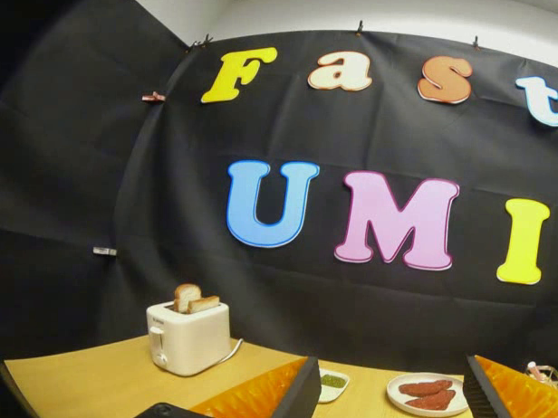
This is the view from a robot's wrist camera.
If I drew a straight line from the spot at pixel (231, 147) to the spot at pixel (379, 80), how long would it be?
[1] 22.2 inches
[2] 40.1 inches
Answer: 1
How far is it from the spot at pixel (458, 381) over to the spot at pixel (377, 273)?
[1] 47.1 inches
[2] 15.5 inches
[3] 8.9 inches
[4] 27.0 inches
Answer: 2
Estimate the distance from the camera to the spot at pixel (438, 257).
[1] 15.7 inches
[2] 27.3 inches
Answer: 2
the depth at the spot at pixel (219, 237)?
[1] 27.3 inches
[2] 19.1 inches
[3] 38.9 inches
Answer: 3
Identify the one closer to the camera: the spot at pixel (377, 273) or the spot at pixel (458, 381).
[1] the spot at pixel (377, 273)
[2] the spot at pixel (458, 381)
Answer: 2
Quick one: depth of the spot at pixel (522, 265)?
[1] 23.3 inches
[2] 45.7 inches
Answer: 1
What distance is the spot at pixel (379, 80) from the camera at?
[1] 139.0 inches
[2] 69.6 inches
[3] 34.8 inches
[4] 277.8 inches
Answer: 3
